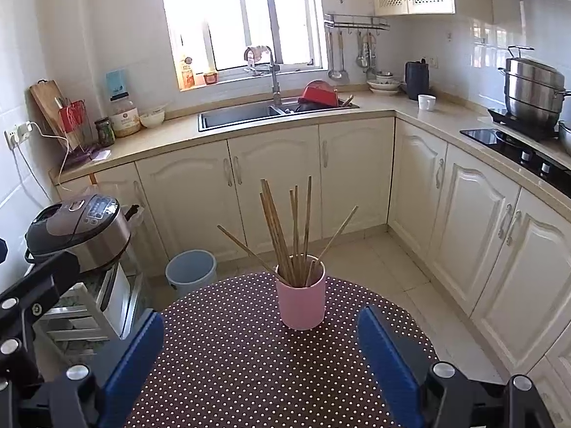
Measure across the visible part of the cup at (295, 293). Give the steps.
Actual size ≈ 7.7 cm
Edge pixels: (277, 293), (325, 293)
Size in pixels = 325 − 277 = 48 px
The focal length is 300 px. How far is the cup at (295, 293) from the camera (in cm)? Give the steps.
Distance from the camera = focal length × actual size ÷ size in pixels = 300 × 7.7 ÷ 48 = 48.1 cm
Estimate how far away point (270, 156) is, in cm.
135.3
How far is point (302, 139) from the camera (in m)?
1.34
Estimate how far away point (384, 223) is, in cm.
172.9
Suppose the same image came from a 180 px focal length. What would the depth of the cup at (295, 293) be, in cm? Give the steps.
Distance from the camera = focal length × actual size ÷ size in pixels = 180 × 7.7 ÷ 48 = 28.9 cm
